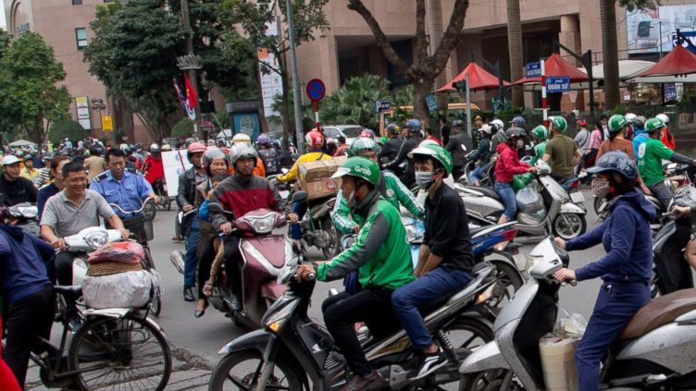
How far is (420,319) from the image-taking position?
18.2 feet

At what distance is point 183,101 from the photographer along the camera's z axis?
3389 cm

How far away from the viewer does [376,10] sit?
51.1 metres

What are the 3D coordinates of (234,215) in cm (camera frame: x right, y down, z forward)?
(-107, 19, 846)

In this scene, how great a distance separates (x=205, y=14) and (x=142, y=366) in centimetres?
4175

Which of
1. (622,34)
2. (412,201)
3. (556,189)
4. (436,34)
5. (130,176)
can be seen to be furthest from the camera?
(622,34)

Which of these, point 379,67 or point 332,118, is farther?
point 379,67

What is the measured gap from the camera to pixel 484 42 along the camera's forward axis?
56275 mm

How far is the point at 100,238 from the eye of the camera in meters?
7.06

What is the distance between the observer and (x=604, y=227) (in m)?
5.13

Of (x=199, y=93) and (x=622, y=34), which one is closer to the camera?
(x=199, y=93)

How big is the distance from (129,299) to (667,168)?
8760 mm

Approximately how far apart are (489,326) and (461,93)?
3328cm

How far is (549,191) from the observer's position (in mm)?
12950

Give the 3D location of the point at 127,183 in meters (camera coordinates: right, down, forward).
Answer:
(-2.43, -0.13, 9.79)

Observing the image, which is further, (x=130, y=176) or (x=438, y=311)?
(x=130, y=176)

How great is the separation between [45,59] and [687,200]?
50978mm

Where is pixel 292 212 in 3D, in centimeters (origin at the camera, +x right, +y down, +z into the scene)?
(-61, 18, 968)

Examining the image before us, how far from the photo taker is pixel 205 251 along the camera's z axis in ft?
29.0

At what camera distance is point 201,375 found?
7.38 meters

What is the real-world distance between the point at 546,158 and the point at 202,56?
34526mm

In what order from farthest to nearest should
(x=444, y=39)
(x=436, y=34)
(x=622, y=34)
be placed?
(x=622, y=34) → (x=436, y=34) → (x=444, y=39)

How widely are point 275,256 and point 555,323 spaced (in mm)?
3238
